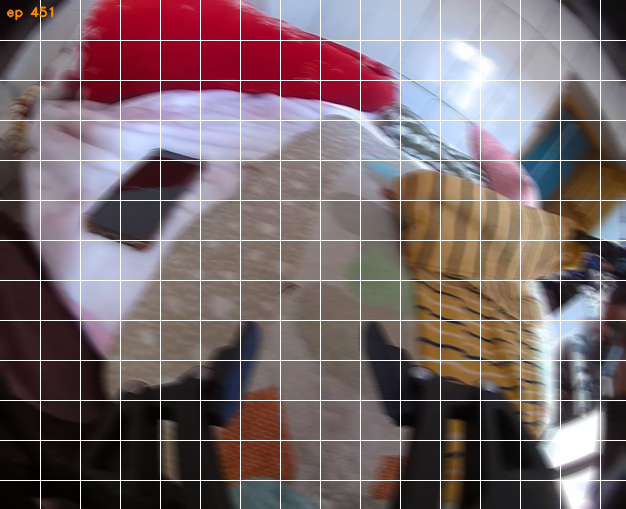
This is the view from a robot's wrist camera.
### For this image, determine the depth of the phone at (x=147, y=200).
Roughly 0.186m

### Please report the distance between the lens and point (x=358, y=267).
Roughly 0.260m

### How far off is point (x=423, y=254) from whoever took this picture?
Roughly 0.289m

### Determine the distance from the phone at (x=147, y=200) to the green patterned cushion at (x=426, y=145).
Roughly 0.649m

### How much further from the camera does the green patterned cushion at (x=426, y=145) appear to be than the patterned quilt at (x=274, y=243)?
Roughly 0.325m

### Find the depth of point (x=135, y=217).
Roughly 0.170m

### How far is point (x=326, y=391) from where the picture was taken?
Roughly 0.163m

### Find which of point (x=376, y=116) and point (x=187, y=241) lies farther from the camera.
Point (x=376, y=116)

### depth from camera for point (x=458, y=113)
Roughly 1.493m

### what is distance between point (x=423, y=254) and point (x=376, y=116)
Roughly 0.601m

